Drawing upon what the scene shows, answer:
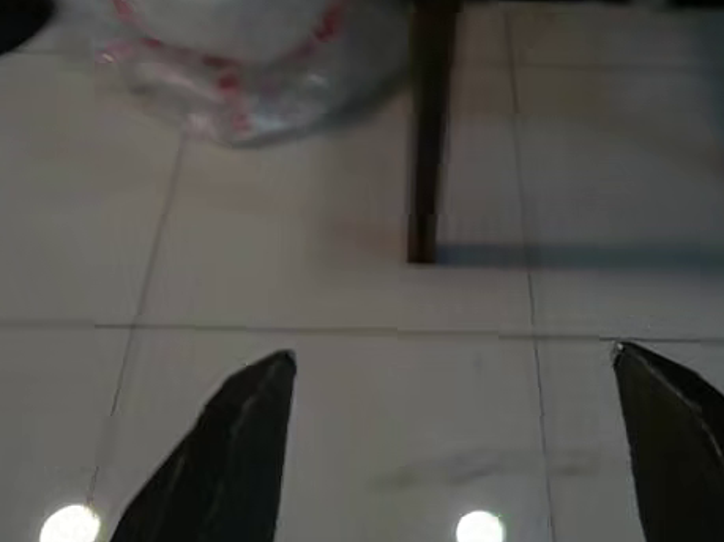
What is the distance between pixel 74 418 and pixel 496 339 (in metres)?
0.560

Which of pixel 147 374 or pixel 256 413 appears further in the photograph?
pixel 147 374

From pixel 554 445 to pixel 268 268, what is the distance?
1.509ft

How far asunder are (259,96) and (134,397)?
1.617 ft

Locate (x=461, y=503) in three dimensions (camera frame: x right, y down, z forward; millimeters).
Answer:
(119, 280, 758)

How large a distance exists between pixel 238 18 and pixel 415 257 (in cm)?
41.2

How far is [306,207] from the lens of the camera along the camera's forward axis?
0.993 meters

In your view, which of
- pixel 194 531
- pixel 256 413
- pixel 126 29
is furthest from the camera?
pixel 126 29

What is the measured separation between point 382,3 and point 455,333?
1.889 ft

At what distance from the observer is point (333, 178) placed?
1.019m

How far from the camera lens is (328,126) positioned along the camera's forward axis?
1076mm

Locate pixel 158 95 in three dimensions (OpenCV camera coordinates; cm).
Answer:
(-33.0, -28.6, 107.9)

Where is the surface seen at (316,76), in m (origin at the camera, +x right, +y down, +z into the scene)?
(-0.072, -0.310, 1.044)

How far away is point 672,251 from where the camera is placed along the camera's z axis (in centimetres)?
92.3

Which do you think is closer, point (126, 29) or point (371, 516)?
point (371, 516)

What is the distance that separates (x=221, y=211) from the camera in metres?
0.996

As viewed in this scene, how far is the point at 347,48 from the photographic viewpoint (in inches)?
41.16

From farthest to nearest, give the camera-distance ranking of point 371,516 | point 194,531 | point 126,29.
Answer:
point 126,29
point 371,516
point 194,531

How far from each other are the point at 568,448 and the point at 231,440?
778 millimetres

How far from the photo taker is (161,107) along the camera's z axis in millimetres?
1094

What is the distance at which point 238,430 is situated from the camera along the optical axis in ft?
0.281

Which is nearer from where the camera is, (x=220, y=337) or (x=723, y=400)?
(x=723, y=400)

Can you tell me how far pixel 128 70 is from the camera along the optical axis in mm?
1070
